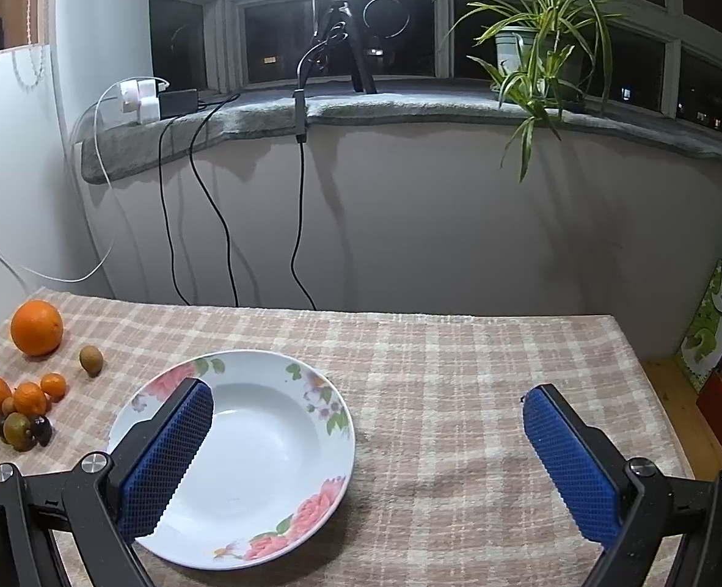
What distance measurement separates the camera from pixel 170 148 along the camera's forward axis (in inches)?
18.58

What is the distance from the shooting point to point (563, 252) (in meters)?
0.509

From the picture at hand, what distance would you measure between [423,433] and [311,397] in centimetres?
8.7

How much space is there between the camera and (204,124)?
1.472ft

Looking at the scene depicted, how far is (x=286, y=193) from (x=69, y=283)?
44.5 centimetres

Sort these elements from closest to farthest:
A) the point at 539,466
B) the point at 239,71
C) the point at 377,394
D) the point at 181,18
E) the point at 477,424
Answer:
the point at 539,466 < the point at 477,424 < the point at 377,394 < the point at 181,18 < the point at 239,71

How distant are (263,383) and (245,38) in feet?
4.053

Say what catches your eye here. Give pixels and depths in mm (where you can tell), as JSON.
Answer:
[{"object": "potted plant", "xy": [534, 45], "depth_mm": 292}, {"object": "plate", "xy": [266, 503], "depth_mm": 212}, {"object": "fruits", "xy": [24, 407]}]

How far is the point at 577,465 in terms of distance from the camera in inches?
2.90

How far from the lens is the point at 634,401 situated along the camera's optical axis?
25.5 centimetres

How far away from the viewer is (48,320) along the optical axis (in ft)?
1.040

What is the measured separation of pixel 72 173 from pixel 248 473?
616mm

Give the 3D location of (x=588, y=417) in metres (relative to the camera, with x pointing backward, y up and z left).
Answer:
(-0.254, -0.103, -0.184)

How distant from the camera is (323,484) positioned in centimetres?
20.5

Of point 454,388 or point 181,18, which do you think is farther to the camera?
point 181,18

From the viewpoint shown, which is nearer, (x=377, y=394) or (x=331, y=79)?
(x=377, y=394)

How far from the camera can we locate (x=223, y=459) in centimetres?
24.1

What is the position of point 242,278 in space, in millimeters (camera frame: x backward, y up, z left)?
(-596, 24, 194)
